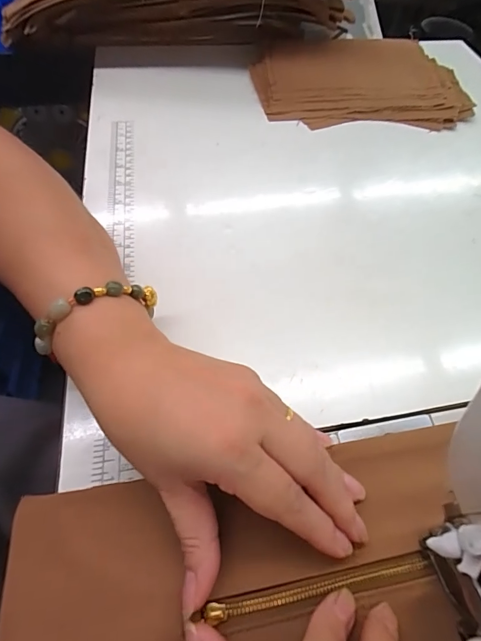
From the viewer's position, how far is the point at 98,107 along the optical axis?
0.41 meters

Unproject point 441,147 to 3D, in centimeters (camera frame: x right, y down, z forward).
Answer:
(23.2, -20.1, 41.6)

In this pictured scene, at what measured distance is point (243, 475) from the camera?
0.598 ft

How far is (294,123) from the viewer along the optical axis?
0.41m

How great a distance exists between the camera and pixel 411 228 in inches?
19.12

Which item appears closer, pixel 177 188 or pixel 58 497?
pixel 58 497

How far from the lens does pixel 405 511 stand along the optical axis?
22.7 centimetres

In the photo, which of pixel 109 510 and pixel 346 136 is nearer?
pixel 109 510

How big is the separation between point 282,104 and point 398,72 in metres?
0.15

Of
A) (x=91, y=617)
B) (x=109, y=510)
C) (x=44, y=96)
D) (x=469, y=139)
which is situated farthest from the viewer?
(x=44, y=96)

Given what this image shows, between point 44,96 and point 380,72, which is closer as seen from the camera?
point 380,72

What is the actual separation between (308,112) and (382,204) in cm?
14.8

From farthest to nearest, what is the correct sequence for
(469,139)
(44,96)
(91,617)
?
1. (44,96)
2. (469,139)
3. (91,617)

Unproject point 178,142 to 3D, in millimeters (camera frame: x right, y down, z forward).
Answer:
(-72, -209, 432)

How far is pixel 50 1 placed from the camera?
0.39 m

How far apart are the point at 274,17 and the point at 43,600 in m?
0.58

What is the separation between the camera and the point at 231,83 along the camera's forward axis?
436 millimetres

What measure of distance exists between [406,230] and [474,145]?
4.81 inches

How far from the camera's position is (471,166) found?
0.41 m

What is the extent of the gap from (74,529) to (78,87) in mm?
593

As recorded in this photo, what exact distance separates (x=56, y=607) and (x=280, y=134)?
43.4 cm

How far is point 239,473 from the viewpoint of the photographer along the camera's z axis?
0.596 feet

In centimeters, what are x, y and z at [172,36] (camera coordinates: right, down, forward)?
(-8.8, -36.8, 46.7)
